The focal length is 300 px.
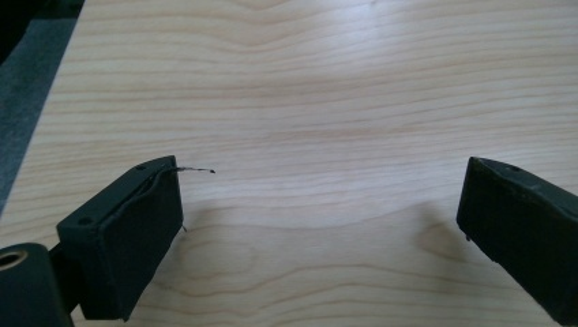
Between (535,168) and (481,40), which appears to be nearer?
(535,168)

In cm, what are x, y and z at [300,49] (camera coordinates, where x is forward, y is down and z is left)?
(13.4, -5.1, -0.5)

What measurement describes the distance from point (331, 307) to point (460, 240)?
0.048 meters

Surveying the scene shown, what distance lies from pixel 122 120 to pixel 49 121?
0.101ft

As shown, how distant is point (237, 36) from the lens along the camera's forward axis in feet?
0.454

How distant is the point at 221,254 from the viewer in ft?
0.319

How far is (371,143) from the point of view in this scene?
11.3 centimetres

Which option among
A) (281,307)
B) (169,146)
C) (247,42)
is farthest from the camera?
(247,42)

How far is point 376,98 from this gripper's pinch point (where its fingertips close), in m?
0.040

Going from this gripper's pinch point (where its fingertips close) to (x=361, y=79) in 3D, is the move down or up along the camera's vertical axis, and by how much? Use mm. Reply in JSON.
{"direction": "up", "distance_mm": 37}

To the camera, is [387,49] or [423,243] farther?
[387,49]

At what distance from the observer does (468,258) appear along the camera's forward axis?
0.095m

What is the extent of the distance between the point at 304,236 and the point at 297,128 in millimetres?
42

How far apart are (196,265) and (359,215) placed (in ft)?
0.184

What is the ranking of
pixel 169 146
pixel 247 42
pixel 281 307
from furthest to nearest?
1. pixel 247 42
2. pixel 169 146
3. pixel 281 307

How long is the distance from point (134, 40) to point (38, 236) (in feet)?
0.304

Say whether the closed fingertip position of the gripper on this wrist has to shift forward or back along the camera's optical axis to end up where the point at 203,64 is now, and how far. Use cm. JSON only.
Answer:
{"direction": "forward", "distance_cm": 2.0}

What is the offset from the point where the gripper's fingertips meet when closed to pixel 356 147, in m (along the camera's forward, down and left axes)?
(0.001, -0.008, -0.016)

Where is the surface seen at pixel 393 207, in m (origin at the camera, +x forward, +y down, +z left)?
(0.102, 0.015, -0.036)

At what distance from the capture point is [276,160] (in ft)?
0.364

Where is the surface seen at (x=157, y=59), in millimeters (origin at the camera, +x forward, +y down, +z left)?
(133, -47, 59)

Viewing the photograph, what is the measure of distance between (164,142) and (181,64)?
39 millimetres

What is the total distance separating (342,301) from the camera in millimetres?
90

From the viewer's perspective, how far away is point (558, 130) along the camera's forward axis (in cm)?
11.3

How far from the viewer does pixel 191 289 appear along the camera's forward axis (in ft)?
0.305

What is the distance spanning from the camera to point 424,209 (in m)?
0.102

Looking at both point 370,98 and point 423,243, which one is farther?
point 370,98
